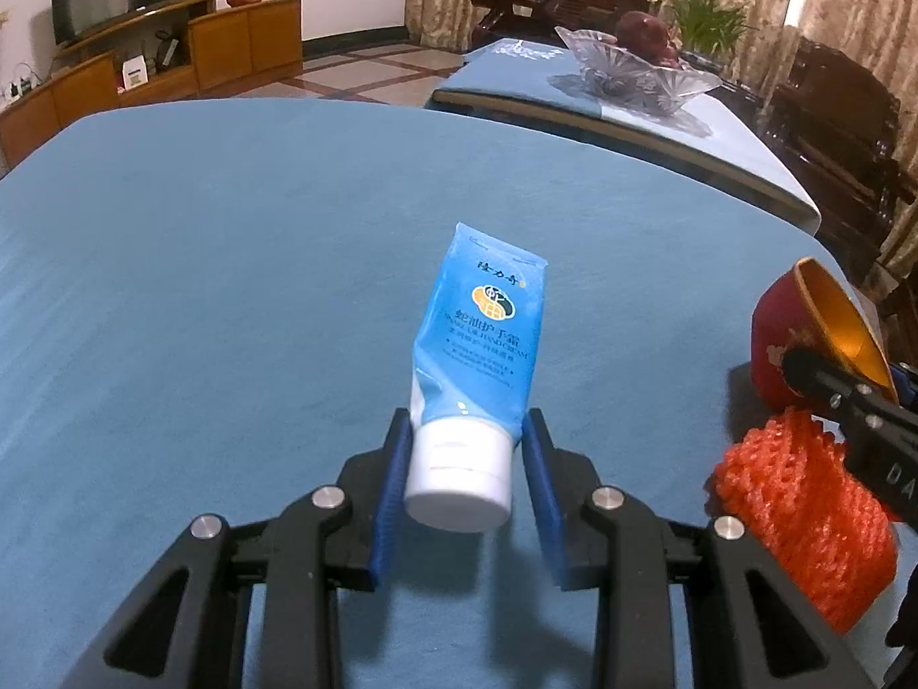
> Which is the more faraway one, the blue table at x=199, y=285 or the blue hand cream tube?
blue table
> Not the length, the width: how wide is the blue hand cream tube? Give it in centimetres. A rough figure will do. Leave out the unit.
4
